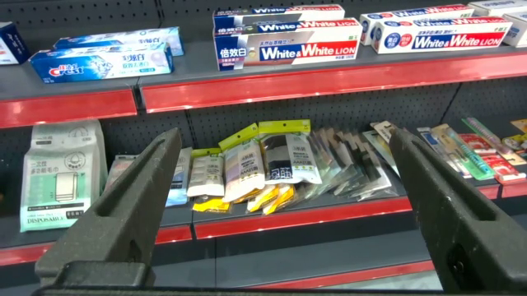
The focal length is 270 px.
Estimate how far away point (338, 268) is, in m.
0.930
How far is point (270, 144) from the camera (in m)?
0.769
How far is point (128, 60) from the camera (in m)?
0.415
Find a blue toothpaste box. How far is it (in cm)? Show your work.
Pixel: (97, 62)
Edge pixels: (33, 67), (171, 57)
Size in the image = √((171 − 33)² + (67 − 57)²) = 138 px
Actual size ≈ 20.1 cm
Depth = focal length × actual size ÷ size in the image = 270 × 20.1 ÷ 138 = 39.3 cm
